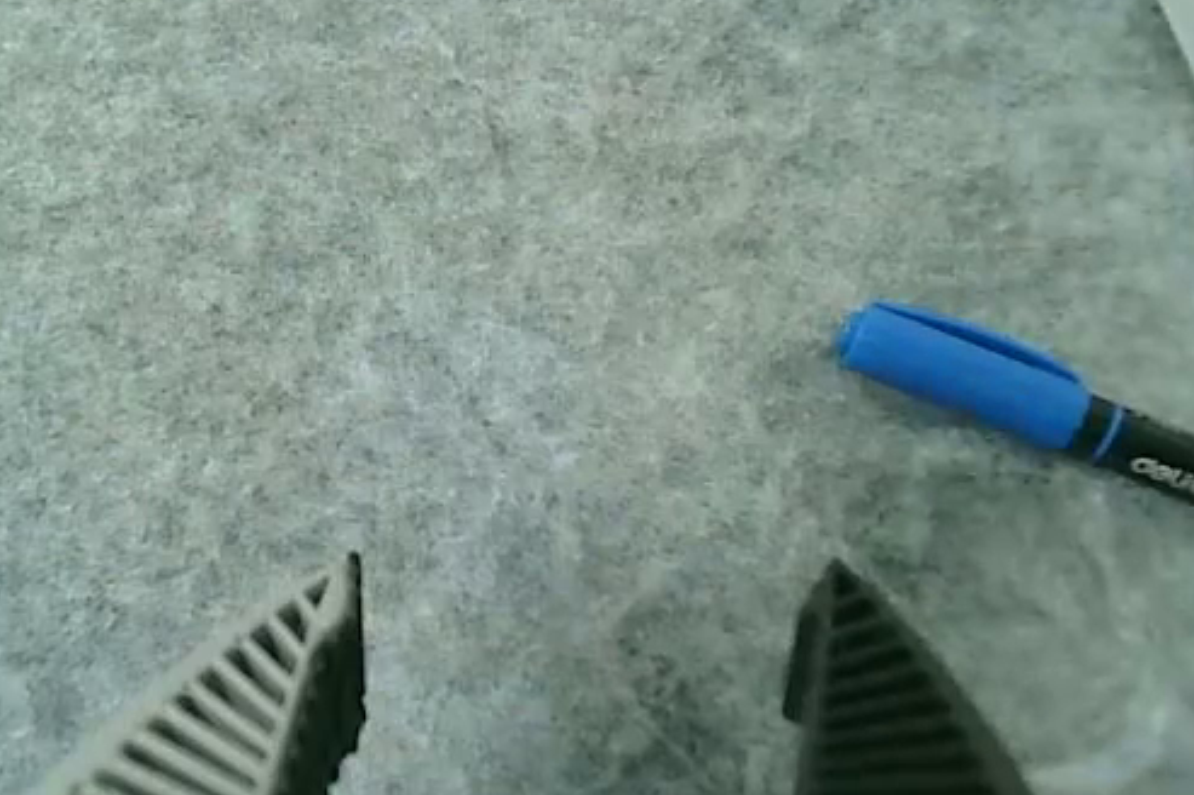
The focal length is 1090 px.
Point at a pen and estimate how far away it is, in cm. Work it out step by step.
Pixel: (948, 362)
Edge pixels: (1036, 445), (1067, 366)
Size in pixels = sqrt((1067 - 1036)^2 + (445 - 366)^2) = 85 px
True size: about 1.4 cm
Depth = focal length * true size / size in pixels = 1090 * 1.4 / 85 = 18.0 cm
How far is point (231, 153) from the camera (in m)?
0.212
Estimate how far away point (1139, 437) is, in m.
0.171
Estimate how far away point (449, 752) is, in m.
0.168
